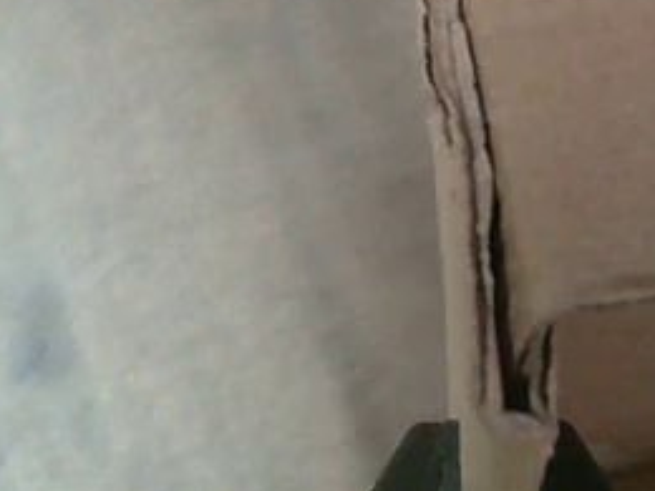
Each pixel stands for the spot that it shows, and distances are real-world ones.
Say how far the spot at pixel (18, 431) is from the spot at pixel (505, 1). approximately 13.7 cm
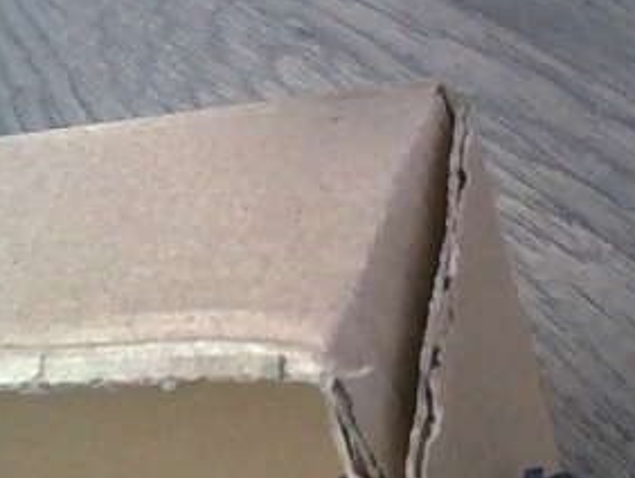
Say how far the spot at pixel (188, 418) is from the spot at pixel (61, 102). approximately 17.7 cm
